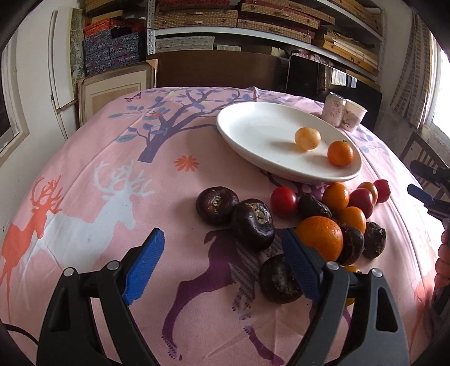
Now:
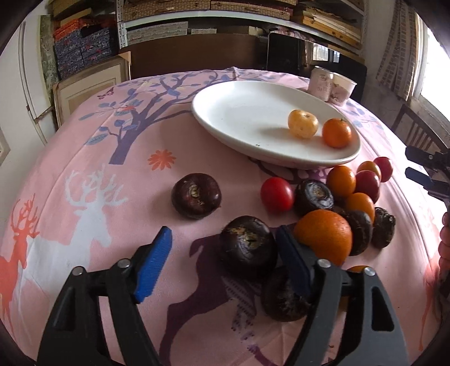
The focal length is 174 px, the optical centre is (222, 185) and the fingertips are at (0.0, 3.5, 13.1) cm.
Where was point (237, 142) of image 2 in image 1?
[252, 155]
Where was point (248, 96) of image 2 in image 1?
[266, 117]
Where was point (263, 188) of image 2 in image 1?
[272, 195]
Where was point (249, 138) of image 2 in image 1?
[263, 153]
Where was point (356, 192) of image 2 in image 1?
[350, 206]
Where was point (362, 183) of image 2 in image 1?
[355, 199]
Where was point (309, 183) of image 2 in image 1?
[311, 196]
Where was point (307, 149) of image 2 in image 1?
[312, 166]
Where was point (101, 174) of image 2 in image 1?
[130, 168]
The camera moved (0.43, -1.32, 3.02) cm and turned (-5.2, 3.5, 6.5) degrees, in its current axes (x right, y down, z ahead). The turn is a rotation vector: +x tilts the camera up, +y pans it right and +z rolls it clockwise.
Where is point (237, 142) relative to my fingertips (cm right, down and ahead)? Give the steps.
Match in image 1: (252, 155)
Lens distortion: small
With the camera's turn undone = (252, 155) rotated by (5.2, -3.5, -6.5) degrees = (237, 136)
Disparity in y = 136 - 142 = -6 px, too small to triangulate
Estimated depth ≈ 15.4 cm
Right of the camera = (x - centre x) × depth / focal length = (237 - 222) × 15.4 / 174 = 1.3 cm
Down from the camera = (y - centre y) × depth / focal length = (142 - 185) × 15.4 / 174 = -3.8 cm
Offset = (right, down, depth) - fingertips = (1.3, -3.8, 15.4) - (0.0, 3.5, 13.1) = (1.3, -7.3, 2.3) cm
If I closed now, would that point be between the fingertips? no
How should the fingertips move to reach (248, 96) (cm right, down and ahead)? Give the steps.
Match in image 1: (266, 117)
Lens distortion: too large to triangulate
Estimated depth ≈ 29.5 cm
Right of the camera ≈ 4.9 cm
Down from the camera ≈ -16.9 cm
Offset = (right, down, depth) - fingertips = (4.9, -16.9, 29.5) - (0.0, 3.5, 13.1) = (4.9, -20.4, 16.4) cm
If I closed now, would that point be between the fingertips? no
